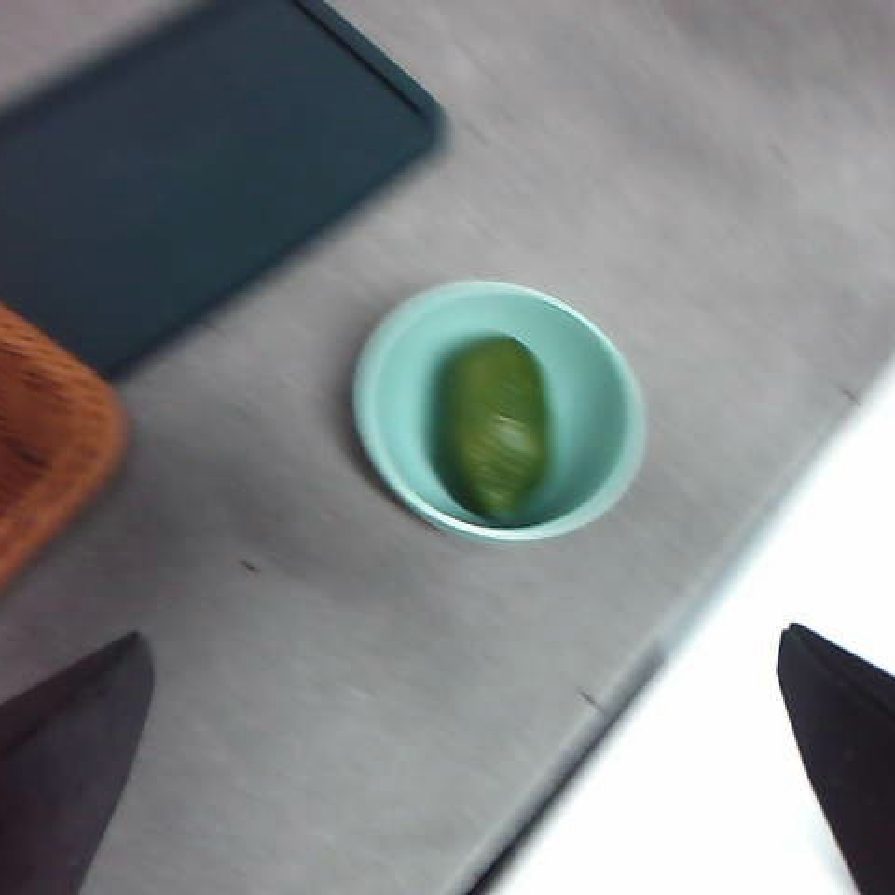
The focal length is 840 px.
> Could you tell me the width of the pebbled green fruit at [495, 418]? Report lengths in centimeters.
4.9 cm
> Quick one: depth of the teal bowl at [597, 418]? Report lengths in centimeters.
38.8 cm
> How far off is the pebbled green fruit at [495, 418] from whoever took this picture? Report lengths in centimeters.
37.7 cm
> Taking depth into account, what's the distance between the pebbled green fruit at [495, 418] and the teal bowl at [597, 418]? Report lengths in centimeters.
4.9 cm
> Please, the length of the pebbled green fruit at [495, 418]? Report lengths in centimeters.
8.3 cm
